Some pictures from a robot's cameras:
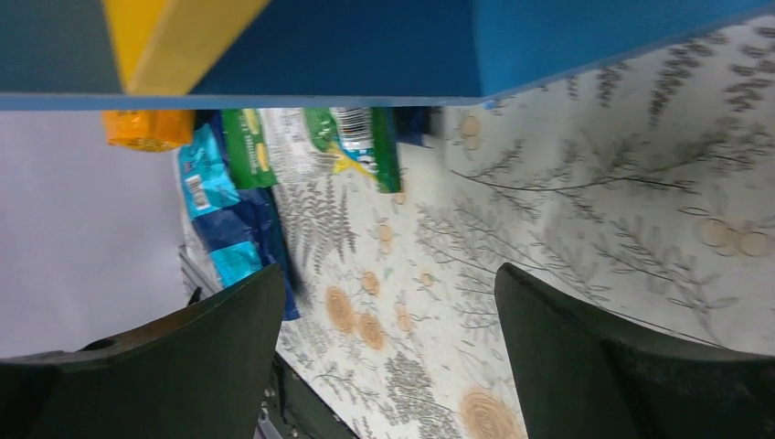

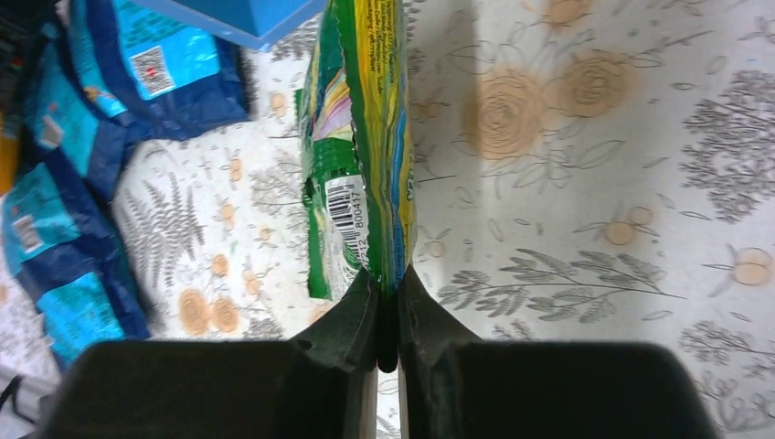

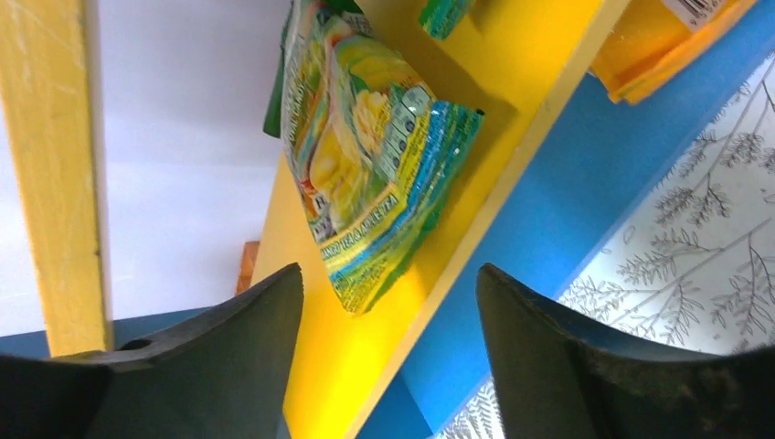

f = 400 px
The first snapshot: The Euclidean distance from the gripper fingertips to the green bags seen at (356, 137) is 6.4 cm.
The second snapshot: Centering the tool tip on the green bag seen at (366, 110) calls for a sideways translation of 0.6 cm left.
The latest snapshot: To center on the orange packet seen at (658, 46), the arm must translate right.
